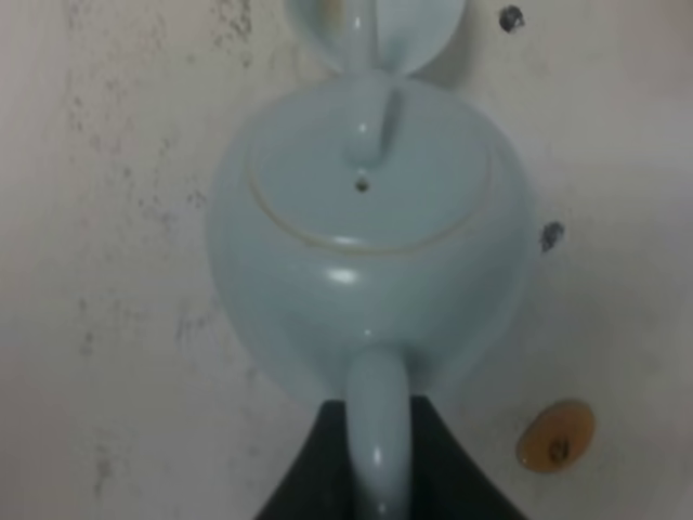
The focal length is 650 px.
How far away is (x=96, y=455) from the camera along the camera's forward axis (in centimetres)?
22.6

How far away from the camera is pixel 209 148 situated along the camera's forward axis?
22.3 cm

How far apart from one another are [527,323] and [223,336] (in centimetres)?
11.8

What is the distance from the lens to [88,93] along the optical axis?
213 millimetres

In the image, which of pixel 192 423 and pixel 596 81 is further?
pixel 596 81

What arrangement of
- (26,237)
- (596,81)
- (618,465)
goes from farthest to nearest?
1. (618,465)
2. (596,81)
3. (26,237)

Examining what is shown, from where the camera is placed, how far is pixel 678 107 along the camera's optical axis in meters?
0.264

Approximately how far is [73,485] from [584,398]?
0.641 ft

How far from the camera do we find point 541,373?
26.2cm

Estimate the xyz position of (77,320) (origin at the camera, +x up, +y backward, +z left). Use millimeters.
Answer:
(-19, -220, 90)

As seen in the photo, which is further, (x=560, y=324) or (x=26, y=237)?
(x=560, y=324)

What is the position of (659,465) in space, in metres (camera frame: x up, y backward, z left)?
(-0.085, -0.280, -0.133)

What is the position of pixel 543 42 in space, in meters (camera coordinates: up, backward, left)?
(0.083, -0.247, -0.074)

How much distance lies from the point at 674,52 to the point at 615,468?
17.0cm

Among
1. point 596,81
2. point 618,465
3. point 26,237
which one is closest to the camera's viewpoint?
point 26,237

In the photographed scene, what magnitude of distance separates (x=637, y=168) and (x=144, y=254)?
0.191m

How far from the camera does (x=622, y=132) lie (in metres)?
0.259

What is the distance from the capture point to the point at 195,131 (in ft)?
0.727

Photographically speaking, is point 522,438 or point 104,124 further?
point 522,438

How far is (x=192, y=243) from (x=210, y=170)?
0.026 m

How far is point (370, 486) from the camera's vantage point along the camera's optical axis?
0.298 ft

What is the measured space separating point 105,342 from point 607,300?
192 mm

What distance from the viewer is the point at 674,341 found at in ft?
0.902
